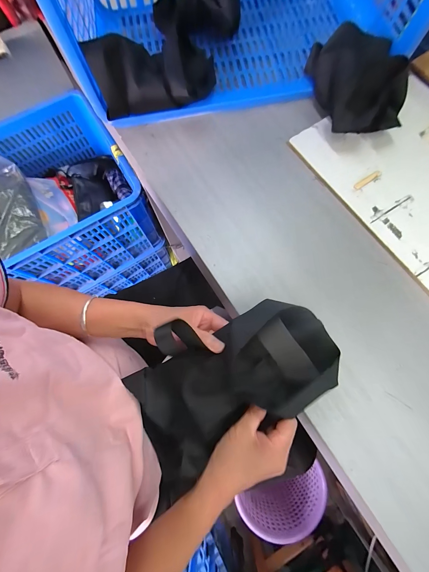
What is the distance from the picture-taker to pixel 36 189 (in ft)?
2.479

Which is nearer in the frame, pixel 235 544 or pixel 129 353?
pixel 129 353

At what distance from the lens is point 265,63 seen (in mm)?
497

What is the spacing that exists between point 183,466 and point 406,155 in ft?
2.051

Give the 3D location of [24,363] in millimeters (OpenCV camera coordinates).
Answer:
(-170, 69, 215)

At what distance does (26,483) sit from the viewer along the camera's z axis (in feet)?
0.591

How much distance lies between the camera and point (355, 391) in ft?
1.227

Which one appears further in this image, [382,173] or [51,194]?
[51,194]

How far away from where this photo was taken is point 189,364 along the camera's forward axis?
334 millimetres

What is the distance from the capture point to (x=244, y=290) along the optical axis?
0.405 m

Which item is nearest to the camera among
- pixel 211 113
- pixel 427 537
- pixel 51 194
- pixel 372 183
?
pixel 427 537

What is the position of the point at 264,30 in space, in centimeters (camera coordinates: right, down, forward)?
(11.0, -56.0, 52.5)

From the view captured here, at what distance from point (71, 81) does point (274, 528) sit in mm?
1390

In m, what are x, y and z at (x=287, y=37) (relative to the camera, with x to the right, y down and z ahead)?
(0.157, -0.538, 0.519)

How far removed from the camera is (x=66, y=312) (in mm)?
349

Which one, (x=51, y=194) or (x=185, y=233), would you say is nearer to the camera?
(x=185, y=233)

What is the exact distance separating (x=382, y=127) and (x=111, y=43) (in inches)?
19.26

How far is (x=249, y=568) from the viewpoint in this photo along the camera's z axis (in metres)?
0.801

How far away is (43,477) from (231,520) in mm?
1081

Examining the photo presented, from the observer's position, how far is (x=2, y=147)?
686mm

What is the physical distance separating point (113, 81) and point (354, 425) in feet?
2.196

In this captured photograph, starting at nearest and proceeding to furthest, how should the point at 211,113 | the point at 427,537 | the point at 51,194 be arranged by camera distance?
1. the point at 427,537
2. the point at 211,113
3. the point at 51,194

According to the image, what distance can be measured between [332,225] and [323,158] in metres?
0.138
